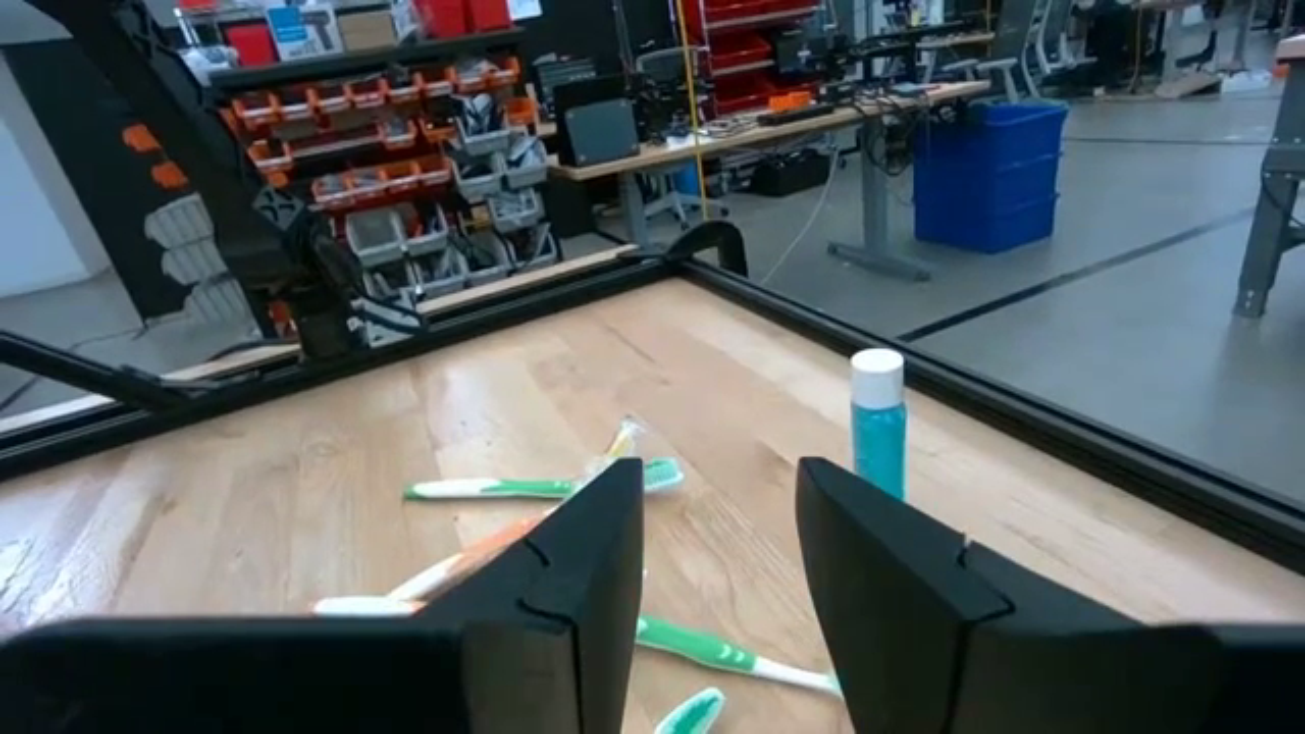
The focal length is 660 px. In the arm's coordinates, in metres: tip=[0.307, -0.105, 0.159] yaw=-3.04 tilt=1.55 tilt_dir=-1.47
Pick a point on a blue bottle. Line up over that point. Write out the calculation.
Blue bottle: pixel (877, 363)
Where the gripper would land: below the image
Offset right in the image ≈ 0.079 m
Offset up in the image ≈ 0.180 m
Image right, in the arm's axes = (cos(yaw), sin(yaw)) = (cos(-3.04), sin(-3.04)) = (-0.995, -0.101)
Image up, in the arm's axes = (-sin(yaw), cos(yaw)) = (0.101, -0.995)
Move = offset right · image right + offset up · image up = 0.079 · (-0.995, -0.101) + 0.180 · (0.101, -0.995) = (-0.060, -0.187) m
Goal = tip + move = (0.307, -0.105) + (-0.060, -0.187) = (0.247, -0.292) m
Distance to move = √((-0.060)² + (-0.187)²) = 0.196 m
Lined up already (within 0.02 m)? 0.196 ≥ 0.02, so no
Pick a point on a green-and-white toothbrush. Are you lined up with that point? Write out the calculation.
Green-and-white toothbrush: pixel (663, 478)
Where the gripper would land: below the image
Offset right in the image ≈ -0.030 m
Offset up in the image ≈ 0.230 m
Image right, in the arm's axes = (cos(yaw), sin(yaw)) = (cos(-3.04), sin(-3.04)) = (-0.995, -0.101)
Image up, in the arm's axes = (-sin(yaw), cos(yaw)) = (0.101, -0.995)
Move = offset right · image right + offset up · image up = -0.030 · (-0.995, -0.101) + 0.230 · (0.101, -0.995) = (0.053, -0.226) m
Goal = tip + move = (0.307, -0.105) + (0.053, -0.226) = (0.360, -0.331) m
Distance to move = √(0.053² + (-0.226)²) = 0.232 m
Lined up (within 0.02 m)? 0.232 ≥ 0.02, so no
